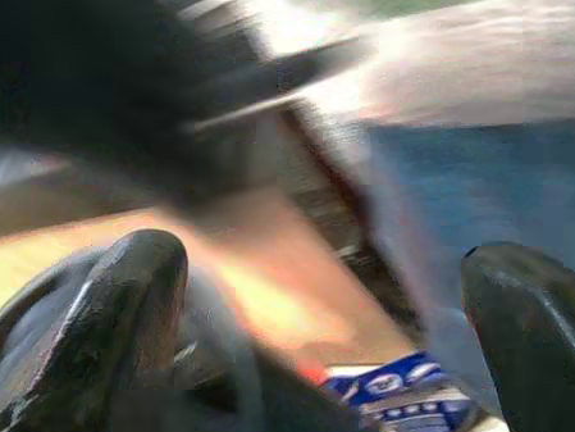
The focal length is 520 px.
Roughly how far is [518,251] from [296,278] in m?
0.549

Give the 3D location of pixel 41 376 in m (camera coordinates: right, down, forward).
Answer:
(-0.028, 0.018, 0.060)

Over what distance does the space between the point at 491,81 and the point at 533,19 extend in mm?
35

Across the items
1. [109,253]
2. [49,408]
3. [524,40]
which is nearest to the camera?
[49,408]

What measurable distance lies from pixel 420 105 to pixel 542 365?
6.04 inches

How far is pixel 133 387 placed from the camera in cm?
6.8

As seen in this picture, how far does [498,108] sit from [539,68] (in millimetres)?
28

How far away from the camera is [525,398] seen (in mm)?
79

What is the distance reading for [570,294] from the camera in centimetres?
7.4

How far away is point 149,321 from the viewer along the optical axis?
0.246ft

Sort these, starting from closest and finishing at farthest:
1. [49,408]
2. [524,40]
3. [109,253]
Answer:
[49,408] → [109,253] → [524,40]

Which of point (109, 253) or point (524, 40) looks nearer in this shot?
point (109, 253)

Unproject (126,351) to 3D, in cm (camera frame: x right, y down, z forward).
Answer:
(-2.0, 1.7, 6.6)

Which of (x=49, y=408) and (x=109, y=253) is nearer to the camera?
(x=49, y=408)

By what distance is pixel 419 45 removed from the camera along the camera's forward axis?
17.6 centimetres

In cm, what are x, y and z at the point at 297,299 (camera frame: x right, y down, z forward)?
(1.3, 10.9, 69.1)

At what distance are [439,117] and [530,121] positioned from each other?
1.36 inches

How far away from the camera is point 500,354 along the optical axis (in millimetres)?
86

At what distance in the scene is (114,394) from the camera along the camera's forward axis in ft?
0.206

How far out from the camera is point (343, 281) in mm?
614

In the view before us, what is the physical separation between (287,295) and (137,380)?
625 mm

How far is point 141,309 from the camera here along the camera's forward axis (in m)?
0.074
